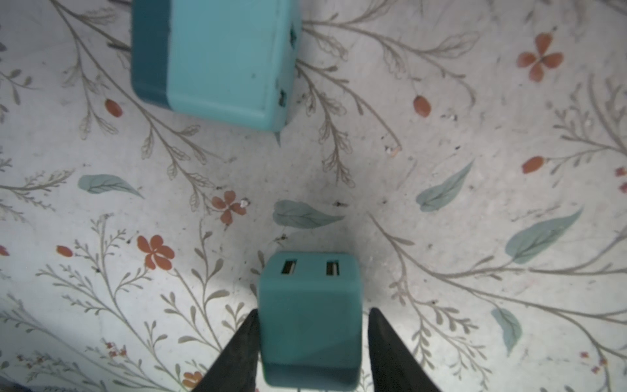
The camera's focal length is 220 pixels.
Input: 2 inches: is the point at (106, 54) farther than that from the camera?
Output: Yes.
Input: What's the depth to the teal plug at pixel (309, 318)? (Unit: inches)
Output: About 3.2 inches.
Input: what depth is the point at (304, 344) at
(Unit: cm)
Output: About 8.2 centimeters.
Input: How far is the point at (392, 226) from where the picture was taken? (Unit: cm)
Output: About 9.8 centimeters.
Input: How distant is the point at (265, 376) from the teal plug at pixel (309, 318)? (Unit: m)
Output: About 0.029 meters.
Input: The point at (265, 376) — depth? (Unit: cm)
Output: About 8.5 centimeters.
